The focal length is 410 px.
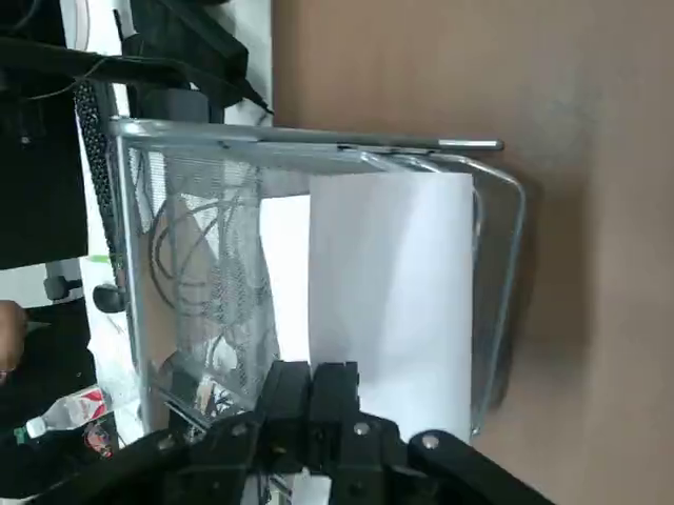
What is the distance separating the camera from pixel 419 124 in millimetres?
402

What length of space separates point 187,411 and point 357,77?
1.272ft

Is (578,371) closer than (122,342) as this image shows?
Yes

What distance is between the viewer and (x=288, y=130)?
0.28 m

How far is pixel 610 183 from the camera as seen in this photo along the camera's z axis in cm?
31.6

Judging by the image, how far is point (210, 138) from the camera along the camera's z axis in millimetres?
252

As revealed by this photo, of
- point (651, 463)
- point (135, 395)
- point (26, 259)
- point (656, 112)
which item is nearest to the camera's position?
point (656, 112)

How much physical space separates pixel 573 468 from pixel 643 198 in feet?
0.82

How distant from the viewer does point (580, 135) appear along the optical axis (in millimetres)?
321

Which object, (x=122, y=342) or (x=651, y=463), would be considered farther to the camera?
(x=122, y=342)

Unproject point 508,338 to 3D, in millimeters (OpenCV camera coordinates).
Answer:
(161, 78, 389)

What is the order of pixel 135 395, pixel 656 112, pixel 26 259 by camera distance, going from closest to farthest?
1. pixel 656 112
2. pixel 26 259
3. pixel 135 395

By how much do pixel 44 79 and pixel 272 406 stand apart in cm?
63.3

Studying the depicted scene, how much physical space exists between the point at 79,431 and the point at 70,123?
1181 mm

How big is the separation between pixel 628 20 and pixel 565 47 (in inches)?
1.59

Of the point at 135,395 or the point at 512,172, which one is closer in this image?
the point at 512,172

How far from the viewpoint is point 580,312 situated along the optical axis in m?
0.35

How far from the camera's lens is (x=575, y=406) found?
0.36 meters

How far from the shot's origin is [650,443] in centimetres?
33.3

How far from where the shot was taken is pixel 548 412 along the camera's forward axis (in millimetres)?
378

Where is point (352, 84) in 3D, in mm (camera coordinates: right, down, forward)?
(13, -187, 439)

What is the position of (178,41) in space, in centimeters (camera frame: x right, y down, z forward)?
(-20.5, -27.3, 51.2)

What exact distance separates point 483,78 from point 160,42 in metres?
0.42
